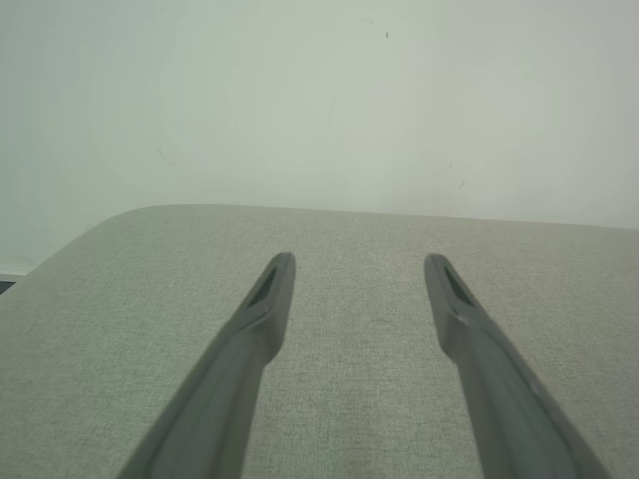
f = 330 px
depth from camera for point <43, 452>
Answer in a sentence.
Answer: That's 18.3 cm.
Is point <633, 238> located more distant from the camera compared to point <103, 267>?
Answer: yep
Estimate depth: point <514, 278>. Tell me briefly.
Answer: Approximately 31.3 cm.
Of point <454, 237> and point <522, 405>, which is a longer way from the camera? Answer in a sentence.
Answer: Point <454, 237> lies farther out.
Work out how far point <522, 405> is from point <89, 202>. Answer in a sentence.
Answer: The distance is about 82.8 cm.
